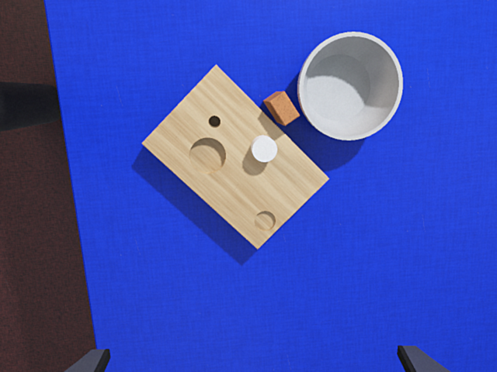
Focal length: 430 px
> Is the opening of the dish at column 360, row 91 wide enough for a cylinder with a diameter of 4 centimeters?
Yes
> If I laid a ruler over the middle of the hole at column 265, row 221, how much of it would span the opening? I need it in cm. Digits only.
2
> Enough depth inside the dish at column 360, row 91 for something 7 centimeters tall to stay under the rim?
No
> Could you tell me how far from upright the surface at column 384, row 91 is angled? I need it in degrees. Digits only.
18
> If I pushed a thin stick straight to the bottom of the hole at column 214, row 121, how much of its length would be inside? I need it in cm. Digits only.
2
